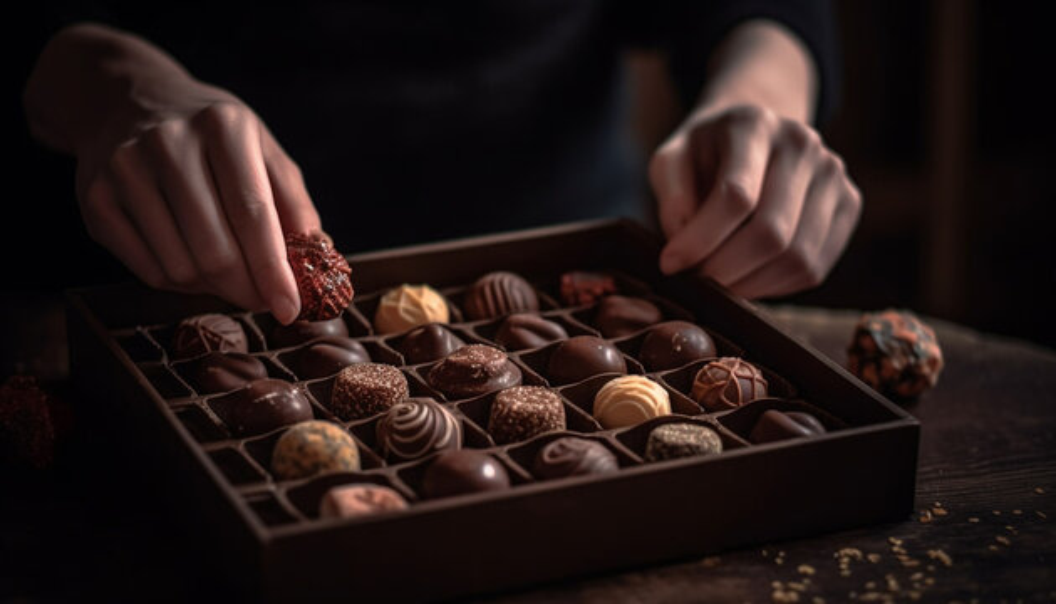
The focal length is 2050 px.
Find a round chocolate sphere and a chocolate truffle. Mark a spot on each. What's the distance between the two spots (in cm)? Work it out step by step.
Round chocolate sphere: pixel (473, 371), depth ≈ 69.8 cm
Chocolate truffle: pixel (262, 406), depth ≈ 66.9 cm
Gap in the image plane ≈ 6.9 cm
Depth gap = 69.8 − 66.9 = 2.9 cm
Straight-line distance = √(gap in the image plane² + depth gap²) = √(6.9² + 2.9²) = 7.5 cm
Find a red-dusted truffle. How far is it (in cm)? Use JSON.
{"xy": [319, 275], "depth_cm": 71.9}
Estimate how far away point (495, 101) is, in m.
0.937
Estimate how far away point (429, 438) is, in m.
0.654
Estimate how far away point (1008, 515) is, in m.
0.667
